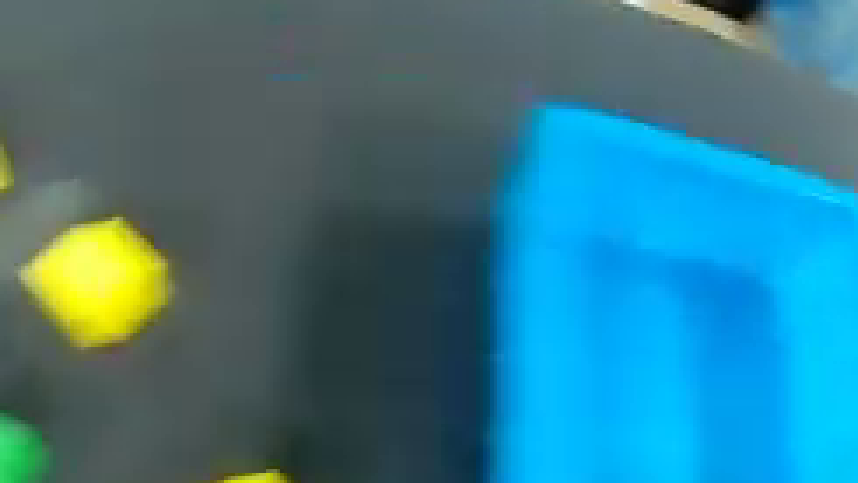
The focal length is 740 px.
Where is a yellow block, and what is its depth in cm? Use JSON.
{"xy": [103, 278], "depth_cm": 25.9}
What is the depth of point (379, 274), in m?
0.31
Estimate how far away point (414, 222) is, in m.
0.32
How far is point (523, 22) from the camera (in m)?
0.39
